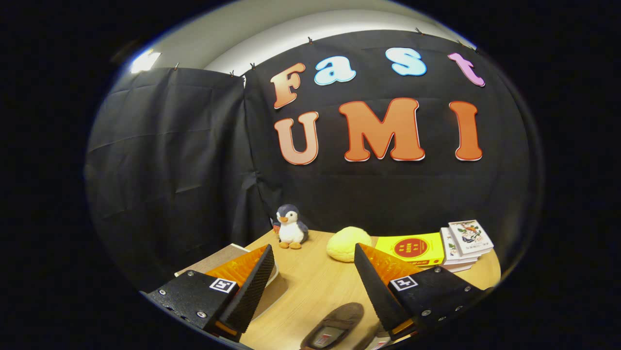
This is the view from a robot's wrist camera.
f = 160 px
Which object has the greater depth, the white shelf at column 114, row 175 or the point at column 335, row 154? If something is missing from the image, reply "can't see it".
can't see it

So how much further back is the point at column 337, row 177 than the light wooden table at column 310, row 287, then? If something is missing from the image, reply "can't see it".
42.0 cm

Distance of the point at column 233, row 95 from the lens?
97.5 cm

